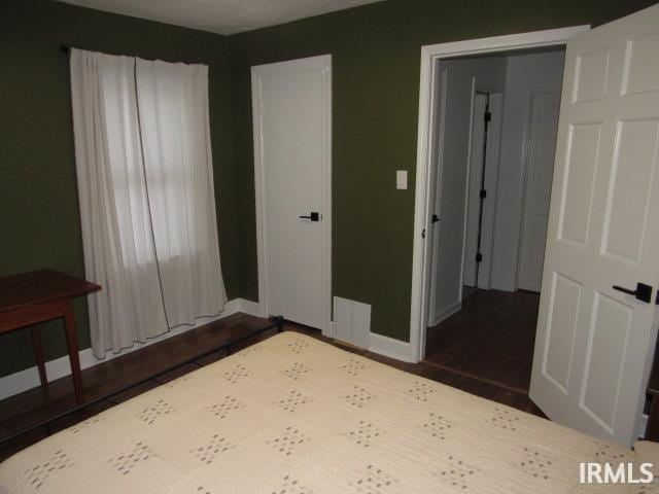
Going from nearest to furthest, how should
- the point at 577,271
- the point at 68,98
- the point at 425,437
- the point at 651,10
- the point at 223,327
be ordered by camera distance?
the point at 425,437 < the point at 651,10 < the point at 577,271 < the point at 68,98 < the point at 223,327

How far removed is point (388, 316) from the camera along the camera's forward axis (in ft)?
11.2

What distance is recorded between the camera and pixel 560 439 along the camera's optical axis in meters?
1.53

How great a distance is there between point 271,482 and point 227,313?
3.04m

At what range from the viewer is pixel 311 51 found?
11.2 ft

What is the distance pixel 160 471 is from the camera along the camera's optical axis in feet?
4.54

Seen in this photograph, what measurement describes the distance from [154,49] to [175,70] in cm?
20

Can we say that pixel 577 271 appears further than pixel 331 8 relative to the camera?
No

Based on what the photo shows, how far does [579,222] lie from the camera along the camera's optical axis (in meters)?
2.34

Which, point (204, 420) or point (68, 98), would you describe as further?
point (68, 98)

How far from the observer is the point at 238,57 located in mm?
3887

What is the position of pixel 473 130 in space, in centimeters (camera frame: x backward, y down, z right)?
(-439, -116, 142)

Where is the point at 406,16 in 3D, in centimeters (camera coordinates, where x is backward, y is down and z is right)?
(-294, -153, 51)

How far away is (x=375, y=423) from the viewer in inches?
64.5

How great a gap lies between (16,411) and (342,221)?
2491mm

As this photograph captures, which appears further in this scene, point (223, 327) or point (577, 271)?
point (223, 327)

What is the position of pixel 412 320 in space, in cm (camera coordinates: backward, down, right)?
(-327, 54, 61)

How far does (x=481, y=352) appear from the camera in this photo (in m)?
3.53

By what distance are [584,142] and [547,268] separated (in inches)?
29.2

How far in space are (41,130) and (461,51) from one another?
8.89 feet

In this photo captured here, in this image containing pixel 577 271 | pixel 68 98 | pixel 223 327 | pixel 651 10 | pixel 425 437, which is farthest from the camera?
pixel 223 327

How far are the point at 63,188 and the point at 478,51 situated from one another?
9.26ft

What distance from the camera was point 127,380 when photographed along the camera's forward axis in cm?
308
